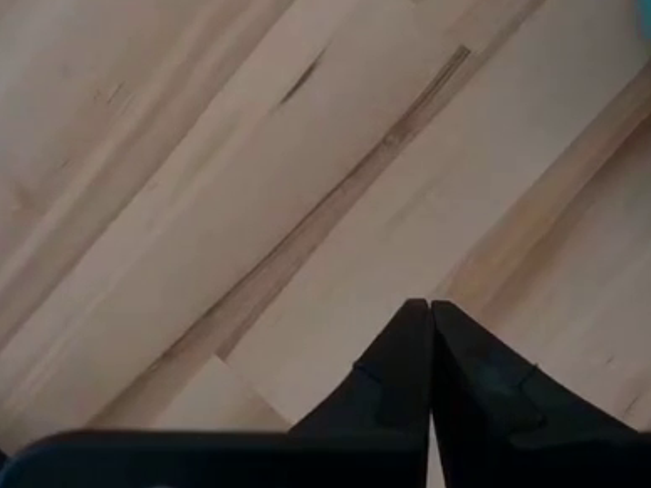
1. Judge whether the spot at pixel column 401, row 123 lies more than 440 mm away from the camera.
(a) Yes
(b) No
b
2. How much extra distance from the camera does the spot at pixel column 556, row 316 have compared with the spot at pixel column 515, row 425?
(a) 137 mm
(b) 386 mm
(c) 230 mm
a
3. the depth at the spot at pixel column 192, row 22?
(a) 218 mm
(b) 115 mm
a
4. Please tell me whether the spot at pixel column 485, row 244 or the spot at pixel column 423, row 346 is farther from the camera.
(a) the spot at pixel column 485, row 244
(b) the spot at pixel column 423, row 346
a
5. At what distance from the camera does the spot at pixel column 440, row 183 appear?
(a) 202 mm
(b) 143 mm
a
